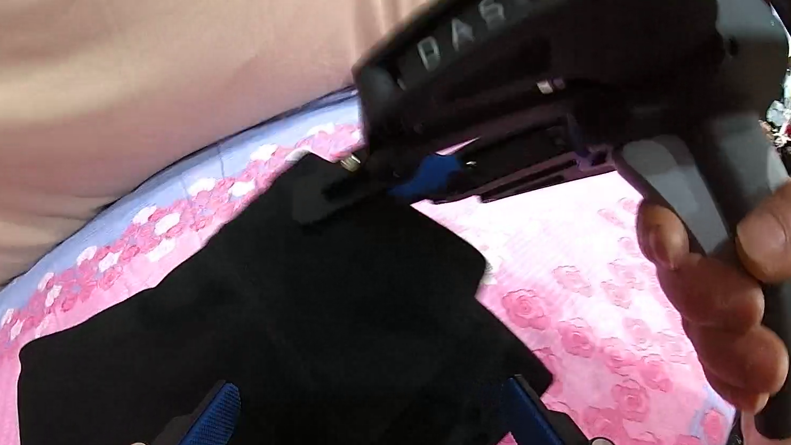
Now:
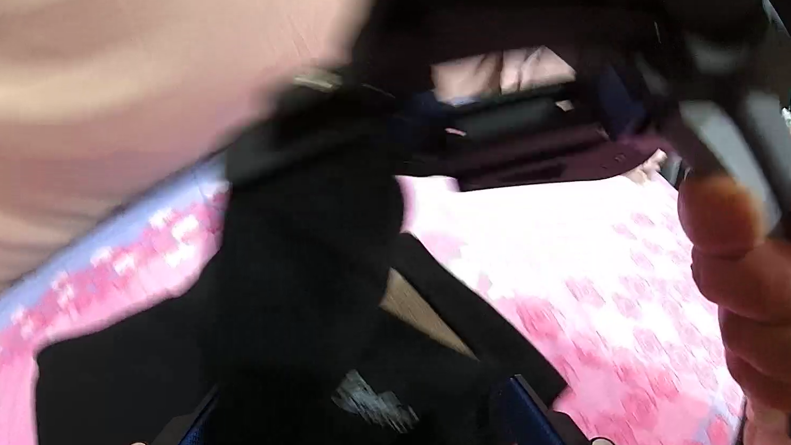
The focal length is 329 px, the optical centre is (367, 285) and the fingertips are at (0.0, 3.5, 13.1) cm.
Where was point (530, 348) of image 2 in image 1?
[515, 339]
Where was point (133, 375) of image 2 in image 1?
[111, 369]
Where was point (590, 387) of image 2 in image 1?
[578, 378]
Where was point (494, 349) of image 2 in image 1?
[485, 344]
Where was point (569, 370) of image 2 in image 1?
[555, 360]
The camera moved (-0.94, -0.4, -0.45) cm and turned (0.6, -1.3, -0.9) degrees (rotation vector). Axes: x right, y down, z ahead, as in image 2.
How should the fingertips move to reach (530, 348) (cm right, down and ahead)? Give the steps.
In image 1: (515, 339)
Lens distortion: too large to triangulate
Depth by eye ≈ 18.4 cm
Right of the camera ≈ 10.1 cm
Down from the camera ≈ 3.9 cm
From the fingertips = (right, down, depth) − fingertips = (10.1, 3.9, 18.4) − (0.0, 3.5, 13.1) = (10.1, 0.4, 5.3) cm
Between the fingers? no
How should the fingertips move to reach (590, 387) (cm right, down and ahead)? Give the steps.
In image 1: (578, 378)
Lens distortion: too large to triangulate
Depth by eye ≈ 16.4 cm
Right of the camera ≈ 13.9 cm
Down from the camera ≈ 6.4 cm
From the fingertips = (right, down, depth) − fingertips = (13.9, 6.4, 16.4) − (0.0, 3.5, 13.1) = (13.9, 2.9, 3.3) cm
Between the fingers? no
